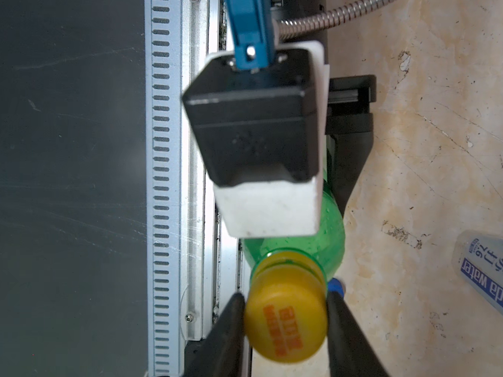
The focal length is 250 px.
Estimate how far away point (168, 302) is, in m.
0.323
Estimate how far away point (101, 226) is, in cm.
30.9
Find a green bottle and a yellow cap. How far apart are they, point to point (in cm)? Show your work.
Green bottle: pixel (295, 263), depth ≈ 9.0 cm
Yellow cap: pixel (285, 310), depth ≈ 8.0 cm
Gap across the image ≈ 1.1 cm
Depth gap = 9.0 - 8.0 = 1.0 cm
Straight-line distance = √(gap across the image² + depth gap²) = √(1.1² + 1.0²) = 1.5 cm
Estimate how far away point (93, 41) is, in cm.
28.1
